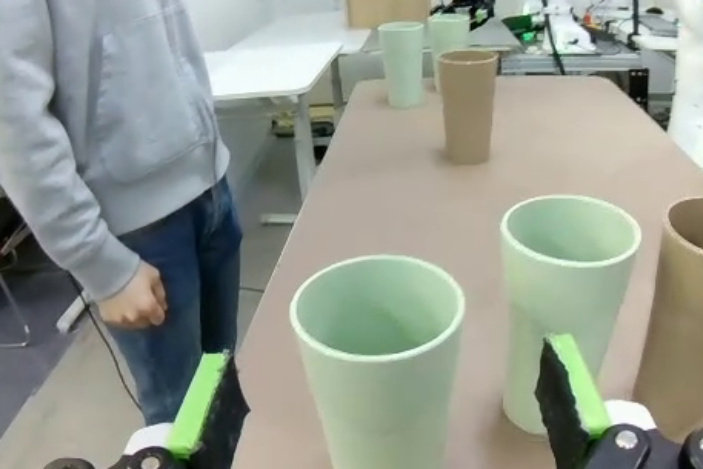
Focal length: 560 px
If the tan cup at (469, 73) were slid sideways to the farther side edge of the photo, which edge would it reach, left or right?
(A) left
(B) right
A
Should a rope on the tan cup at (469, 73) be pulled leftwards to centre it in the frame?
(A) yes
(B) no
A
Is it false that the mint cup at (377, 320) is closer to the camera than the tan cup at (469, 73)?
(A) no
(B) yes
A
